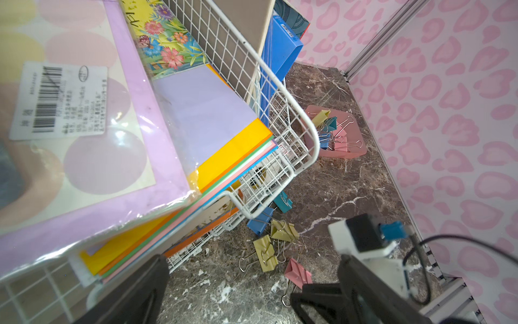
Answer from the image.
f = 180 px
(1) Which direction in the camera image, right or left, would you advise sending the gripper so it ends up nearer the marble?
Solution: Right
(2) Sweeping your gaze up the frame from its lower edge, which would you notice first, the marble or the pink clip at (x=295, y=273)?
Solution: The pink clip
(3) In a mirror-image copy of this picture, where would the marble be relative to the blue binder clip at (x=256, y=224): left or right?
Solution: Left
(4) If pixel rows were numbered from the bottom of the photo upward, which of the pink clip at (x=295, y=273) or the blue binder clip at (x=256, y=224) would sit on a higher-numbered row?
Solution: The blue binder clip
